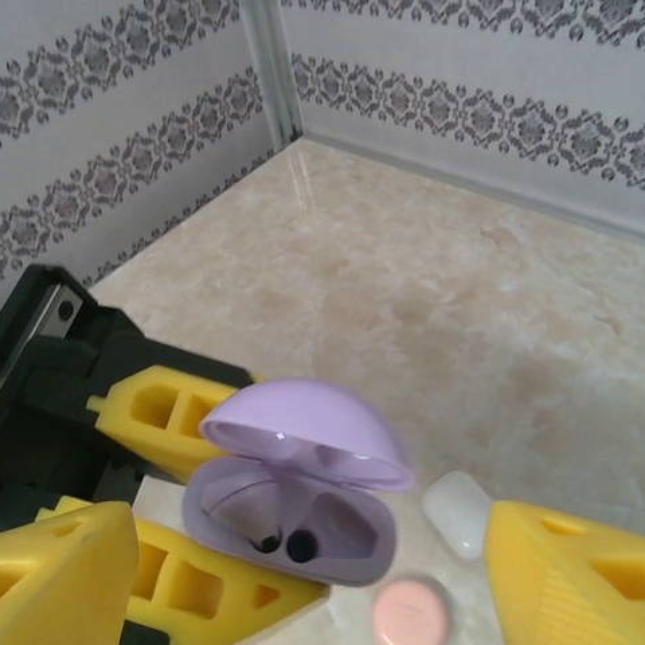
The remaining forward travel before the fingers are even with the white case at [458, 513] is 20.8 centimeters.
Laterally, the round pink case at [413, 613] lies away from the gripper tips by 6.7 centimeters to the right.
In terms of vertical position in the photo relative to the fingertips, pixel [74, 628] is further down.
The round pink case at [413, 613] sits 33.5 centimeters from the camera.
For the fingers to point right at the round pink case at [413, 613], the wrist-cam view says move down.
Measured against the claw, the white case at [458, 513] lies right.
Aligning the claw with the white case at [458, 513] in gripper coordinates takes 10.6 centimeters to the right and 20.7 centimeters down.
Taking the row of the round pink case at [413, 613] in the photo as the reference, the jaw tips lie above it.
